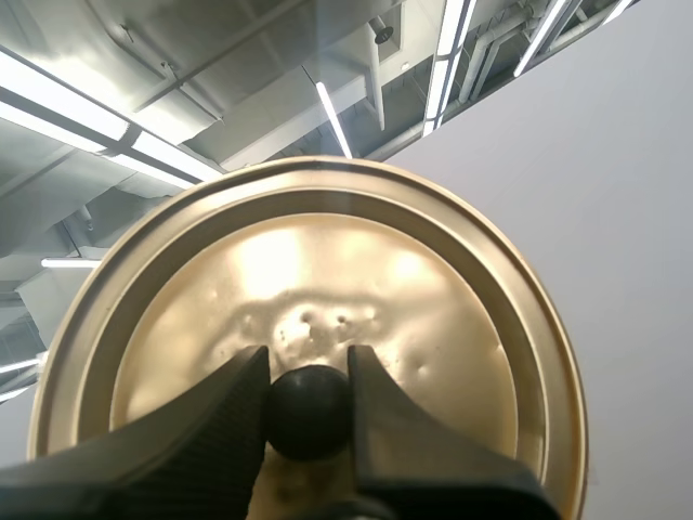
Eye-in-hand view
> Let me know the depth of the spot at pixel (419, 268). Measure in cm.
Depth: 14.8 cm.
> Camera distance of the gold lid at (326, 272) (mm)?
Its depth is about 147 mm.
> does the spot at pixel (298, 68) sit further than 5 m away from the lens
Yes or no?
No.
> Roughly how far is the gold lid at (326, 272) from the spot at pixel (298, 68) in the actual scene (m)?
Estimated: 2.966 m.
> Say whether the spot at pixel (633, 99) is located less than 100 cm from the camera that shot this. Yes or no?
Yes.
